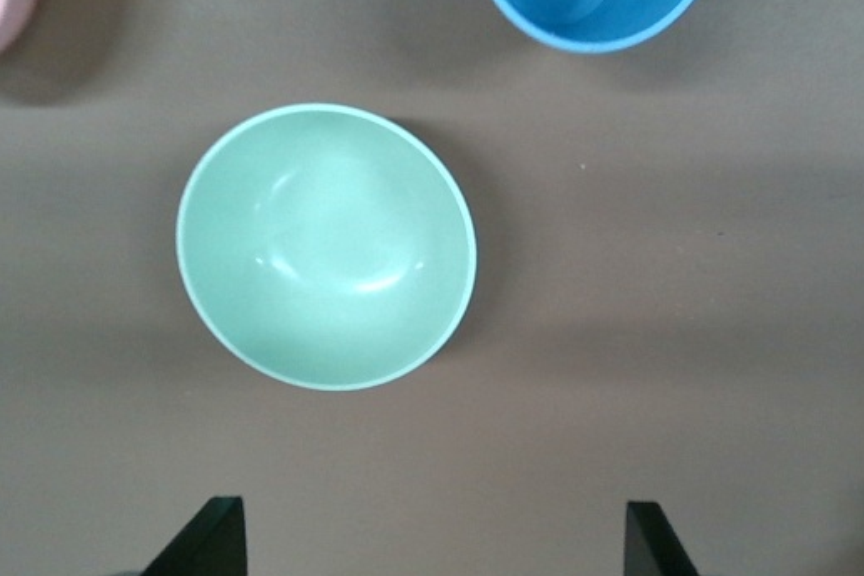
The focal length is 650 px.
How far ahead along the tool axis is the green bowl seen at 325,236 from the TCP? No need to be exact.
Around 7 inches forward.
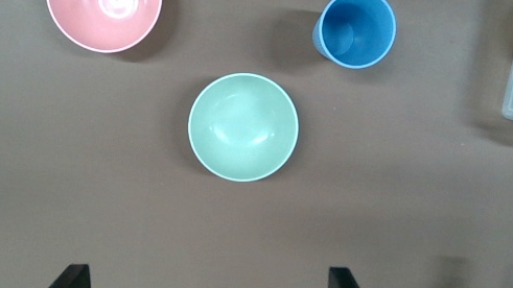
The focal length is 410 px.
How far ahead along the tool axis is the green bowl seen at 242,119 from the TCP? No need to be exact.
Around 15 inches forward.
